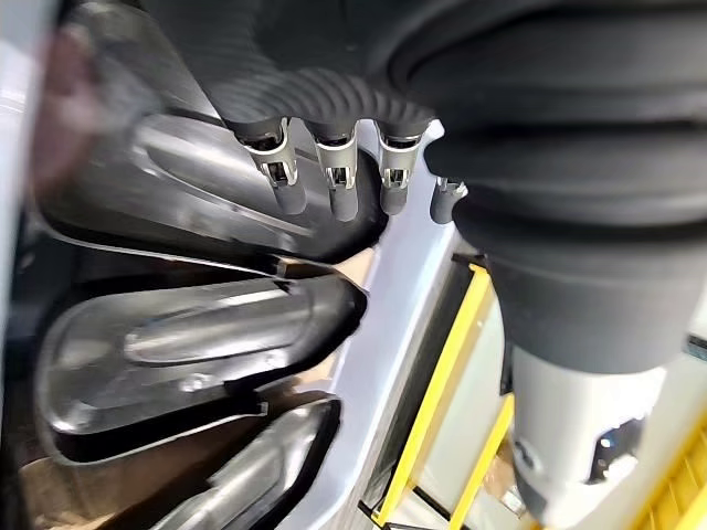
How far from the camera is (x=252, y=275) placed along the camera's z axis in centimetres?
25.2

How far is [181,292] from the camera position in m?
0.24

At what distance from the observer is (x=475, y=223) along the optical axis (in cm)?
6.5

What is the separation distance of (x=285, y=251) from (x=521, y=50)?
277mm

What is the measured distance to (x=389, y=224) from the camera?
0.42 m

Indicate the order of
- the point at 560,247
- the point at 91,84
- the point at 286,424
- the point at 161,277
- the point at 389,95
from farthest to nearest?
the point at 286,424 > the point at 161,277 > the point at 91,84 > the point at 389,95 > the point at 560,247

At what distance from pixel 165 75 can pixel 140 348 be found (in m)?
0.18

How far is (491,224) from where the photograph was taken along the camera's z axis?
6.2 centimetres

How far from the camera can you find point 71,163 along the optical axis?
18.4 centimetres

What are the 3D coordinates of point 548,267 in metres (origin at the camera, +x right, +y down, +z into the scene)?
(0.029, -0.003, 0.054)

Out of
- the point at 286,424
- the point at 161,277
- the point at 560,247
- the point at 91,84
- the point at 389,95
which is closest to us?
the point at 560,247

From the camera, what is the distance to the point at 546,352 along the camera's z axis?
0.205 ft

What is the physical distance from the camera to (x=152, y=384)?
0.26m

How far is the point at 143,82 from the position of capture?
0.644 feet

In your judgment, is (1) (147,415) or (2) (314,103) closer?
(2) (314,103)

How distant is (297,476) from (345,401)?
0.338 feet

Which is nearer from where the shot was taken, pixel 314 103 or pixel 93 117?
pixel 314 103

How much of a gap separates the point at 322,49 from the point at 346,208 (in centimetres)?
10.6

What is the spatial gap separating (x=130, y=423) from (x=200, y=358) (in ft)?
0.20

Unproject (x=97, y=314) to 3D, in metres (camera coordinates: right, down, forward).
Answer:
(-0.162, 0.018, 0.213)

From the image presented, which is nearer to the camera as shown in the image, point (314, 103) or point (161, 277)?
point (314, 103)

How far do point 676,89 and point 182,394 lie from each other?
31.9 cm

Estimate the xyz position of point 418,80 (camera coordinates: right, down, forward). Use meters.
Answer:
(0.010, -0.035, 0.059)
